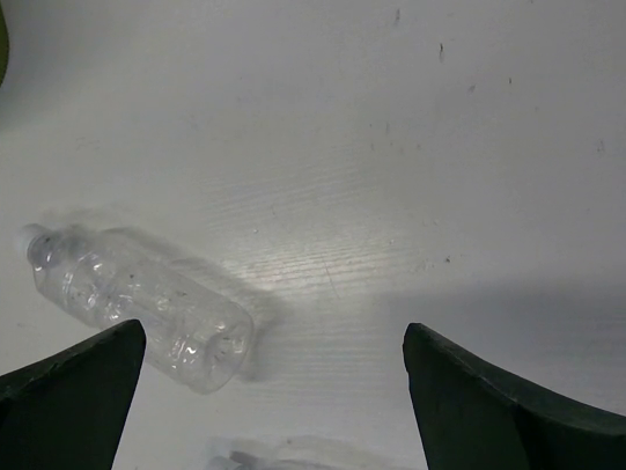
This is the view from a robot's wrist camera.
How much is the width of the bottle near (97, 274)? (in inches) 2.4 inches
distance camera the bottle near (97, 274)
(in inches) 14.4 inches
